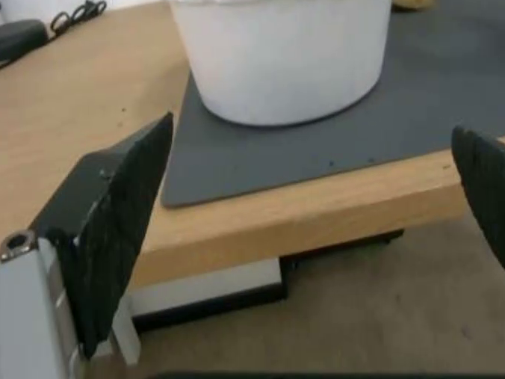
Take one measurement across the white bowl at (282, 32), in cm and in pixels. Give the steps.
Actual span ≈ 17.4 cm
Endpoints: (185, 47), (388, 16)
Span in pixels = √((388 - 185)² + (47 - 16)²) = 205 px
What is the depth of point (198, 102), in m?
0.367
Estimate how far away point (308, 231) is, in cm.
23.5
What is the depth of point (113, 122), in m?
0.368
